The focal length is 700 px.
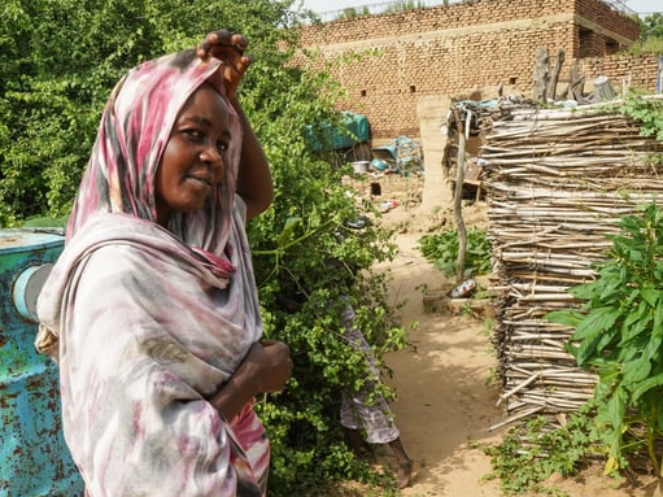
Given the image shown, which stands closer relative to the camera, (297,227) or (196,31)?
(297,227)

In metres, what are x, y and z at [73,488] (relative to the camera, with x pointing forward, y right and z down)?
(2.42, -0.90, 0.83)

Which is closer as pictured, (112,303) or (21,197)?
(112,303)

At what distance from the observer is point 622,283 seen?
3.66 meters

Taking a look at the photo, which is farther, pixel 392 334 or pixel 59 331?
pixel 392 334

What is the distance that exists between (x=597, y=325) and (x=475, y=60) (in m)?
15.0

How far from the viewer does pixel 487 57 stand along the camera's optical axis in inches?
684

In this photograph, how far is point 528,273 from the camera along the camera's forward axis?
4318 millimetres

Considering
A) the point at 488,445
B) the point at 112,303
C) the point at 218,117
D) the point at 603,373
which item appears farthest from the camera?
the point at 488,445

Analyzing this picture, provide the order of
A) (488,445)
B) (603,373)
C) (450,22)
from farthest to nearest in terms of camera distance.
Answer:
(450,22) → (488,445) → (603,373)

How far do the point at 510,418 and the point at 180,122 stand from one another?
360 cm

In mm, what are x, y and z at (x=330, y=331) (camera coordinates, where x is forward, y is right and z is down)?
(4155, -8, 492)

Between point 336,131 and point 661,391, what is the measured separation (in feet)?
10.4

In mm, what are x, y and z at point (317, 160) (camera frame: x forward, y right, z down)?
(5429, -110, -676)

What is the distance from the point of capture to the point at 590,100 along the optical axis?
6493 millimetres

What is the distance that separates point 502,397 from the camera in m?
4.46

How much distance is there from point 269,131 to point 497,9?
47.0 ft

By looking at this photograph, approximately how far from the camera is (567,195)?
4.15 metres

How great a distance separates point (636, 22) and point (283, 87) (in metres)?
17.6

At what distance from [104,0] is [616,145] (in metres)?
4.60

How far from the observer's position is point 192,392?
127 centimetres

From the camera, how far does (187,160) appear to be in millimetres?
1409

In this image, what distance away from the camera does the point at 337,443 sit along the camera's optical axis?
439cm
